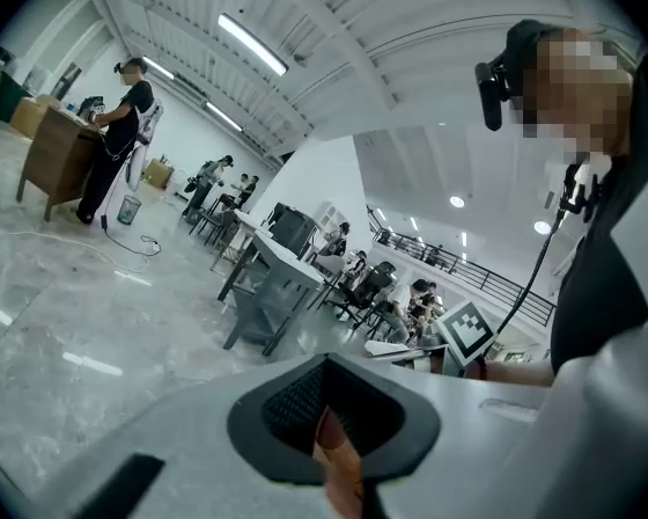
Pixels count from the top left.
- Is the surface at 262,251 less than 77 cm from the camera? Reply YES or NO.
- NO
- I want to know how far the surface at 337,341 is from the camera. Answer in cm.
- The depth is 171 cm.
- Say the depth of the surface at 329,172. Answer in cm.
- 406 cm or so.
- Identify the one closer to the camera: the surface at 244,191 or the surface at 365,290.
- It's the surface at 365,290.
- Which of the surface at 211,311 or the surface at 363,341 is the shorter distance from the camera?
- The surface at 211,311, by the look of it.
